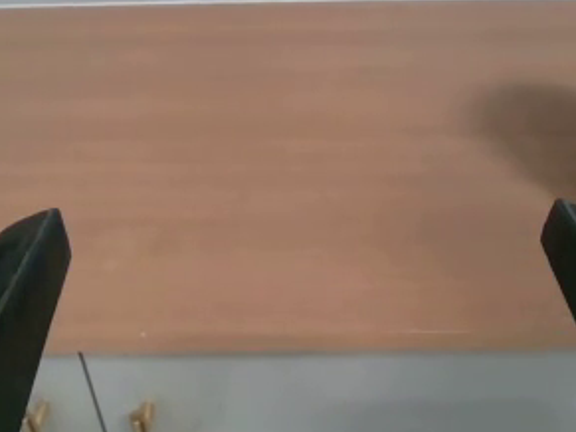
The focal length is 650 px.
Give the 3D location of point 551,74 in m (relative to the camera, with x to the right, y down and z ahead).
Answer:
(0.284, -0.152, 0.711)

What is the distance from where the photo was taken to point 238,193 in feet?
1.708

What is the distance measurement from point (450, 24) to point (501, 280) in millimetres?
479

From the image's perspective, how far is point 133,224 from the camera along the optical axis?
48.4cm

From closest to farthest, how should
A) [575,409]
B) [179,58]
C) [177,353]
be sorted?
[177,353] < [575,409] < [179,58]

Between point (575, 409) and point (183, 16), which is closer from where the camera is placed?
point (575, 409)

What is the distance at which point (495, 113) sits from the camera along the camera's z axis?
0.638 metres

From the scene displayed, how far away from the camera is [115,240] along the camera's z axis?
46.8 centimetres

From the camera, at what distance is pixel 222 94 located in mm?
658

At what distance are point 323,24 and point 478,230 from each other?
1.383ft

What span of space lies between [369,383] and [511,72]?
1.398ft

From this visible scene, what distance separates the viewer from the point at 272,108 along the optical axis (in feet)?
2.088

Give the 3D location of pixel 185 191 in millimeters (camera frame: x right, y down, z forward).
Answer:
(-84, -19, 521)

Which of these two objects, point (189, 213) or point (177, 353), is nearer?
point (177, 353)

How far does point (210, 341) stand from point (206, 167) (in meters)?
0.196

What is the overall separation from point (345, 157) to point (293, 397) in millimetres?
217

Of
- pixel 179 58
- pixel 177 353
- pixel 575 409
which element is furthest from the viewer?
pixel 179 58

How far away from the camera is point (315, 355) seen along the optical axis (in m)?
0.414

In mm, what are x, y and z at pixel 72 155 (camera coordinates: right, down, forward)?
(-190, -52, 559)

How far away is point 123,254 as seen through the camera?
45.6 cm

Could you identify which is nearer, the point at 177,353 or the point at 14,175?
the point at 177,353

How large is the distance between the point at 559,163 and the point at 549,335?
0.211 m

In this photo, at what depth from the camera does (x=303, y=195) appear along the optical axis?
520 millimetres
